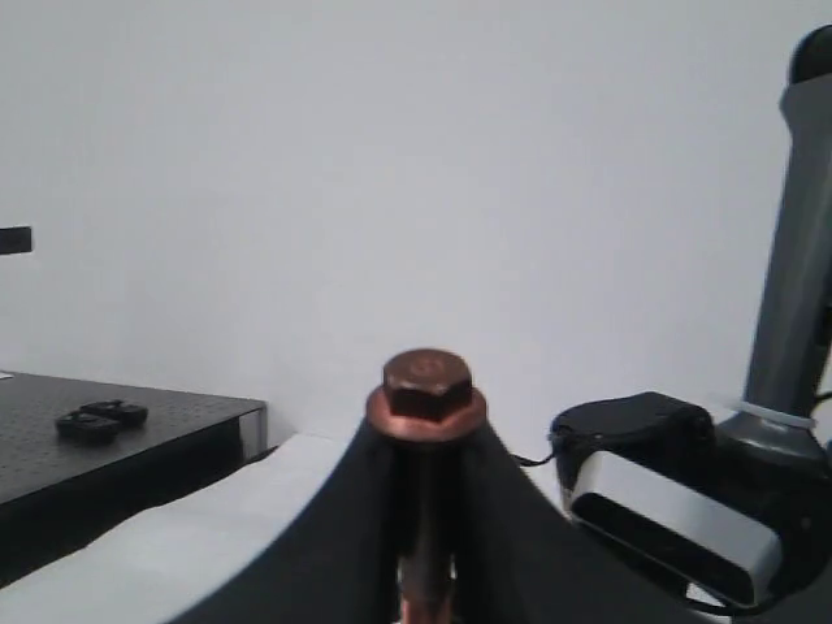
How wide is the rusty bolt, for grasping purposes? A rough figure will do.
Answer: Around 14 mm
The rusty bolt is how far from the camera? A rough figure will do.
Answer: Around 94 mm
